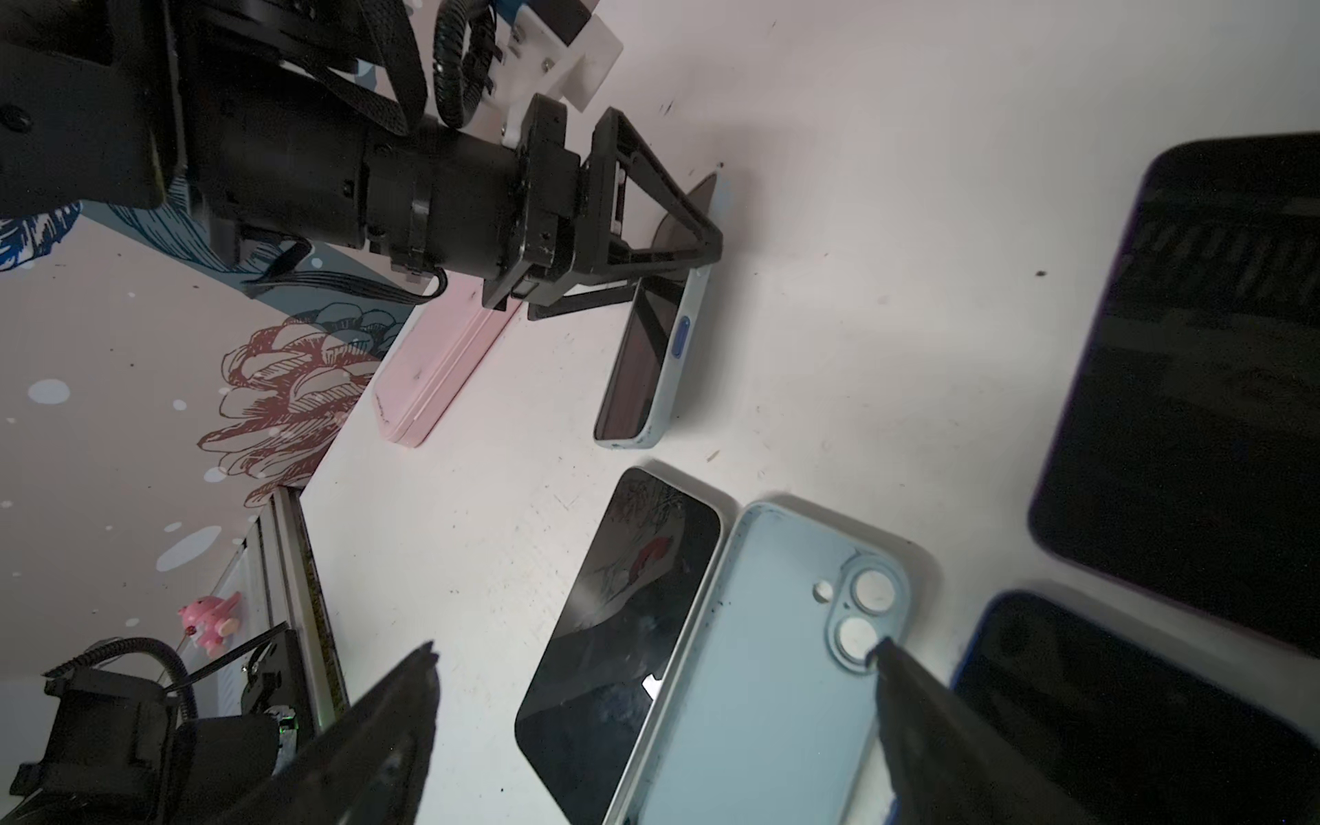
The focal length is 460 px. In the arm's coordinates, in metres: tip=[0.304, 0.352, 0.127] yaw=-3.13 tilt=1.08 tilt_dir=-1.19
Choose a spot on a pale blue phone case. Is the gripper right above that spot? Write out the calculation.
Pale blue phone case: at (763, 737)
Where the gripper would land: (824, 677)
Error right in the image ~ -0.027 m
Error up in the image ~ -0.020 m
Image right, in the arm's axes = (cos(yaw), sin(yaw)) = (cos(-3.13), sin(-3.13)) = (-1.000, -0.012)
Image up, in the arm's axes = (-sin(yaw), cos(yaw)) = (0.012, -1.000)
Move = error right * image right + error up * image up = -0.027 * (-1.000, -0.012) + (-0.020) * (0.012, -1.000) = (0.027, 0.020) m
Goal = tip + move = (0.304, 0.352) + (0.027, 0.020) = (0.331, 0.372) m
Length of the move = sqrt(0.027**2 + 0.020**2) = 0.034 m
Lined up (within 0.02 m)? 0.034 >= 0.02, so no
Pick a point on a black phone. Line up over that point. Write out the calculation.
Black phone: at (1180, 479)
Where the gripper would land: (824, 677)
Error right in the image ~ 0.117 m
Error up in the image ~ 0.049 m
Image right, in the arm's axes = (cos(yaw), sin(yaw)) = (cos(-3.13), sin(-3.13)) = (-1.000, -0.012)
Image up, in the arm's axes = (-sin(yaw), cos(yaw)) = (0.012, -1.000)
Move = error right * image right + error up * image up = 0.117 * (-1.000, -0.012) + 0.049 * (0.012, -1.000) = (-0.116, -0.050) m
Goal = tip + move = (0.304, 0.352) + (-0.116, -0.050) = (0.188, 0.302) m
Length of the move = sqrt((-0.116)**2 + (-0.050)**2) = 0.126 m
Lined up before the move (within 0.02 m)? 0.126 >= 0.02, so no
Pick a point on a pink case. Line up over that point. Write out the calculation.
Pink case: at (428, 368)
Where the gripper would land: (824, 677)
Error right in the image ~ -0.283 m
Error up in the image ~ 0.212 m
Image right, in the arm's axes = (cos(yaw), sin(yaw)) = (cos(-3.13), sin(-3.13)) = (-1.000, -0.012)
Image up, in the arm's axes = (-sin(yaw), cos(yaw)) = (0.012, -1.000)
Move = error right * image right + error up * image up = -0.283 * (-1.000, -0.012) + 0.212 * (0.012, -1.000) = (0.286, -0.209) m
Goal = tip + move = (0.304, 0.352) + (0.286, -0.209) = (0.590, 0.143) m
Length of the move = sqrt(0.286**2 + (-0.209)**2) = 0.354 m
Lined up before the move (within 0.02 m)? 0.354 >= 0.02, so no
